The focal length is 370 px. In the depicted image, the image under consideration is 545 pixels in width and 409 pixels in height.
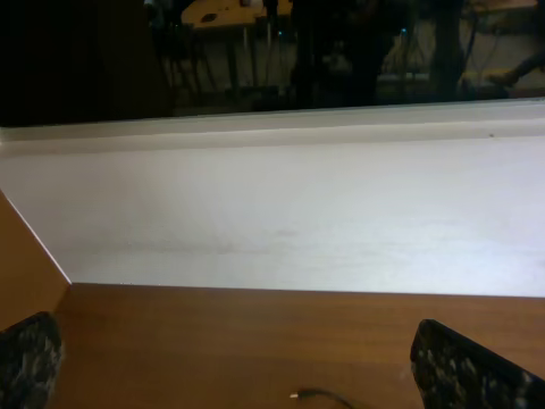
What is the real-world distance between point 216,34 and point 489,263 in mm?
617

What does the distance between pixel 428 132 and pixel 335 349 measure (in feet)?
1.34

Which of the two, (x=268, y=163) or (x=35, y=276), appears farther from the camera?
(x=35, y=276)

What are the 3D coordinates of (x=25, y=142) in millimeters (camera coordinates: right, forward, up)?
(-415, 584, 104)

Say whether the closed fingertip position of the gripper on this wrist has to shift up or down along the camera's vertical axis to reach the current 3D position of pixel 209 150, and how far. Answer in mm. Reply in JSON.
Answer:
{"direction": "up", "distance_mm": 117}

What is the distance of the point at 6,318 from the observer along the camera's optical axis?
64.6 centimetres

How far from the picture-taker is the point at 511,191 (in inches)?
22.89

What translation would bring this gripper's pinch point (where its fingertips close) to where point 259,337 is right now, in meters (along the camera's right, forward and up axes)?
(-0.018, 0.613, -0.223)

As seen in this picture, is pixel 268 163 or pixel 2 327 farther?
pixel 2 327

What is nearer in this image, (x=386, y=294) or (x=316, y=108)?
(x=316, y=108)

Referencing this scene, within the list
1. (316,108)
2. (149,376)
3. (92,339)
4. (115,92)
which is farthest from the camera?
(92,339)

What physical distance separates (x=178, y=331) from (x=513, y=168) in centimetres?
63.9

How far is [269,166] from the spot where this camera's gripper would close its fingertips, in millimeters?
489

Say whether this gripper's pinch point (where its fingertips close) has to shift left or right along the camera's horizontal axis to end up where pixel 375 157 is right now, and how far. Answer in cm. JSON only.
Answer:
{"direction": "right", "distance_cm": 15.8}

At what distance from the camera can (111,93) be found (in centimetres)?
60.5

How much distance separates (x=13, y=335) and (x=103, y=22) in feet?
2.02

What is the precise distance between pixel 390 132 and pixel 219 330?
0.48 meters

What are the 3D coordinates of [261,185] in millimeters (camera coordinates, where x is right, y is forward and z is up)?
(-19, 602, 30)

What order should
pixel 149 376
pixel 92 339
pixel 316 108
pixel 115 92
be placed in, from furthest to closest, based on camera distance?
1. pixel 92 339
2. pixel 149 376
3. pixel 115 92
4. pixel 316 108

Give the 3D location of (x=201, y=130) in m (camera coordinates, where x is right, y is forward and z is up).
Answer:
(-0.109, 0.559, 0.114)

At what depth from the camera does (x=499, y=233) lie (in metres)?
0.64

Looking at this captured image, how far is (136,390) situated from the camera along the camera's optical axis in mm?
641

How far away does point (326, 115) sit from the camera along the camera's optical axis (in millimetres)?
554

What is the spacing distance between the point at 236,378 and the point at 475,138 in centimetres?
54.1

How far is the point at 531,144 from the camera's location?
52.7 cm

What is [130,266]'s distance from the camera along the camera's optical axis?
771 mm

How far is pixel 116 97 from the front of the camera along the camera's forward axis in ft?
1.99
